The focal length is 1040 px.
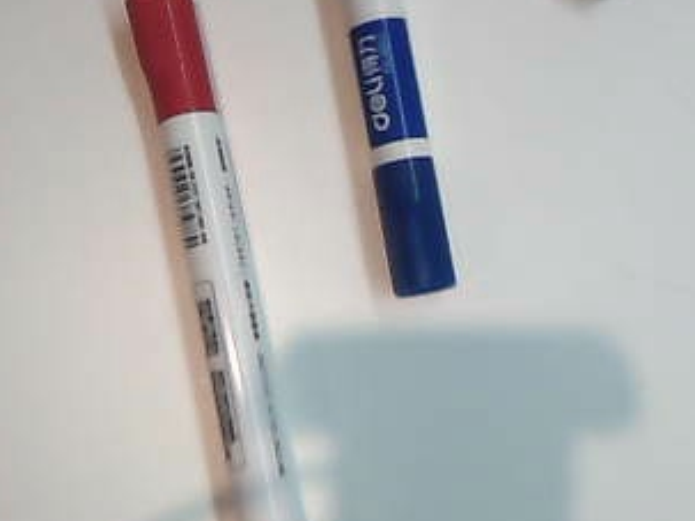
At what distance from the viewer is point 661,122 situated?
27.2 cm

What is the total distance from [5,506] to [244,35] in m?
0.135

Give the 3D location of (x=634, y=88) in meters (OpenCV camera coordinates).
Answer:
(0.072, -0.042, 0.274)

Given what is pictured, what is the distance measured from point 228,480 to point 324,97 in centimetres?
10.1

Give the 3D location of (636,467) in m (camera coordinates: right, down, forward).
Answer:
(0.072, 0.051, 0.261)

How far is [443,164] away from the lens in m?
0.270

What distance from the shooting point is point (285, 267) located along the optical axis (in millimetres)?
266

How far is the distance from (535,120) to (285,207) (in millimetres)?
67

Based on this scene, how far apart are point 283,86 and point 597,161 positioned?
82 millimetres

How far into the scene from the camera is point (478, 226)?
0.880 ft

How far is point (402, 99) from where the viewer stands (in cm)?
25.8

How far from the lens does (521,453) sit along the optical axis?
0.855 ft

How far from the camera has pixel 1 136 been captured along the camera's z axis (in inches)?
10.59

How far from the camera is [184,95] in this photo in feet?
0.849

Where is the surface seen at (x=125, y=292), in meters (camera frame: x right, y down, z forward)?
(-0.057, 0.008, 0.264)

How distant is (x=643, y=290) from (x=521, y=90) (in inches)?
2.31

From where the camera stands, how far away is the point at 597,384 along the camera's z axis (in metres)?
0.263

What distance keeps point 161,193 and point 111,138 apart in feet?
0.063
